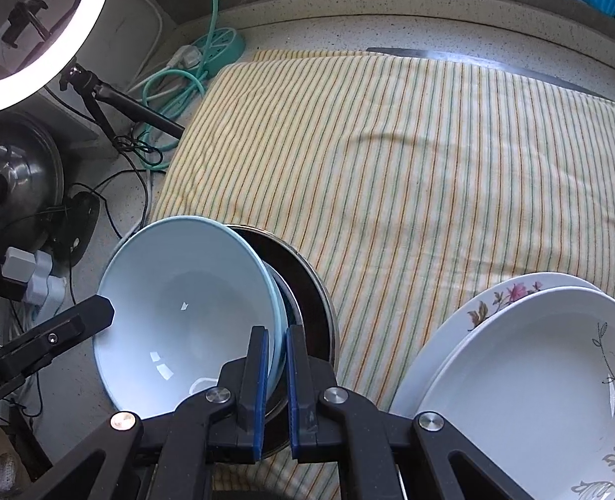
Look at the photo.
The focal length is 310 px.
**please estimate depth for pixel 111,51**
36.4 centimeters, roughly.

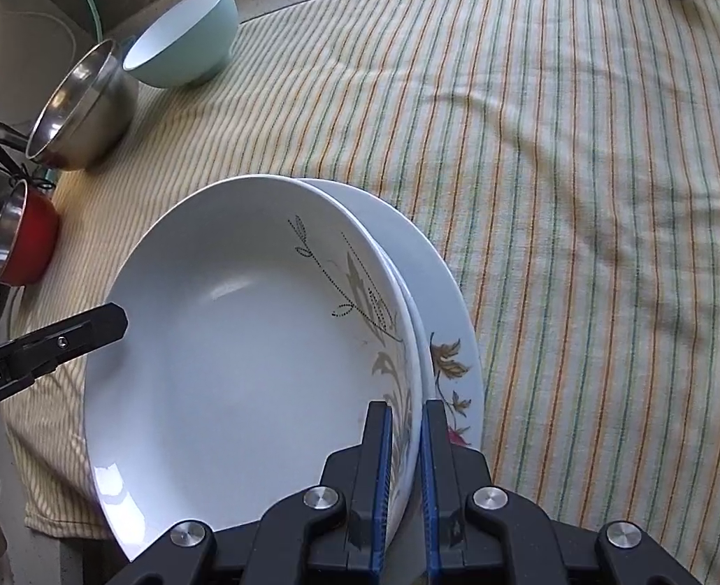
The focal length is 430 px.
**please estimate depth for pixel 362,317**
14.6 centimeters, roughly.

